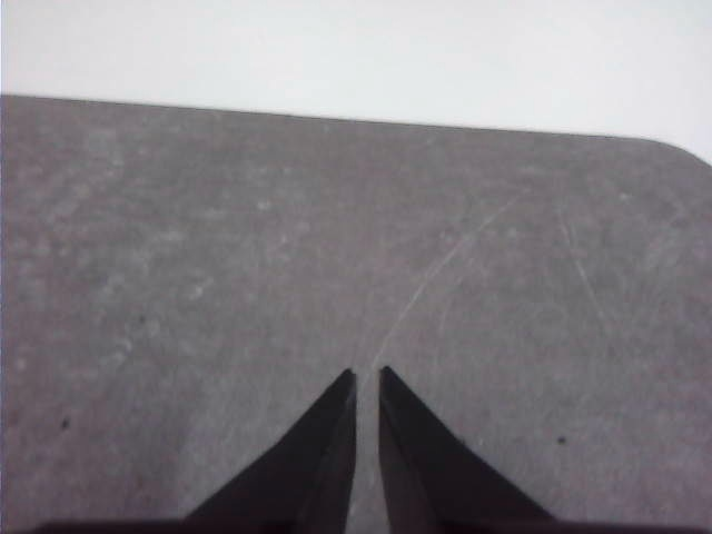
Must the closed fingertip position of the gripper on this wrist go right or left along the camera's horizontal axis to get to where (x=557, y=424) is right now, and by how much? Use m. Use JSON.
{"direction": "right", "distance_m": 0.105}

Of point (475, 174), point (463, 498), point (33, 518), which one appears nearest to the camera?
point (463, 498)

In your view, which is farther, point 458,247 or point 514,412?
point 458,247

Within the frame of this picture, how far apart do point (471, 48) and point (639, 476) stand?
55.8 centimetres

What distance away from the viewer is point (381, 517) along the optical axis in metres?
0.22

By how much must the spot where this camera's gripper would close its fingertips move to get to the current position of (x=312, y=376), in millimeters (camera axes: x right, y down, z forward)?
(-31, 35, 166)

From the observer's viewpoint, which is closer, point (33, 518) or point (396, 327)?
point (33, 518)

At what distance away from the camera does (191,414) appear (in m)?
0.26

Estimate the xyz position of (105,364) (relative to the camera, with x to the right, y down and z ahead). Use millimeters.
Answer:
(-145, 56, 282)

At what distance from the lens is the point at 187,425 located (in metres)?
0.25

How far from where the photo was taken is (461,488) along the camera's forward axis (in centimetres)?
7.3

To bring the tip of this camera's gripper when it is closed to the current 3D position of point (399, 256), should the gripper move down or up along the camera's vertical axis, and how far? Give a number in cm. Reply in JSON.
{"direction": "up", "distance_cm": 3.7}

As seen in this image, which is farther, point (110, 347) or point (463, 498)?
point (110, 347)

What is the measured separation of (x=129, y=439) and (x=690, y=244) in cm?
49.3

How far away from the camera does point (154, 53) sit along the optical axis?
64.6 cm

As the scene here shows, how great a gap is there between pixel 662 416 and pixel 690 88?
58.9 cm

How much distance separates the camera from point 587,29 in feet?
2.12

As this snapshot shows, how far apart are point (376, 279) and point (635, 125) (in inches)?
21.77

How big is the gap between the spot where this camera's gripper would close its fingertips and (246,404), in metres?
0.16

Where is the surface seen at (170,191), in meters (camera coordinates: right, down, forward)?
(-0.179, -0.068, 0.465)

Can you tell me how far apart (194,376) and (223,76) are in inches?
19.78

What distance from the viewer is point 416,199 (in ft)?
1.64

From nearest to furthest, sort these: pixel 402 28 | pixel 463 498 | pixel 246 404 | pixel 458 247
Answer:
pixel 463 498 < pixel 246 404 < pixel 458 247 < pixel 402 28

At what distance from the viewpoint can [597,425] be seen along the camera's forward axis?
280mm

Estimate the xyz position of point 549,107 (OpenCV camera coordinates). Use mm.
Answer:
(256, -220, 702)

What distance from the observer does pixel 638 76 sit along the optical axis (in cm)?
68.1

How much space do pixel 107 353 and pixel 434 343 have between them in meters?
0.20
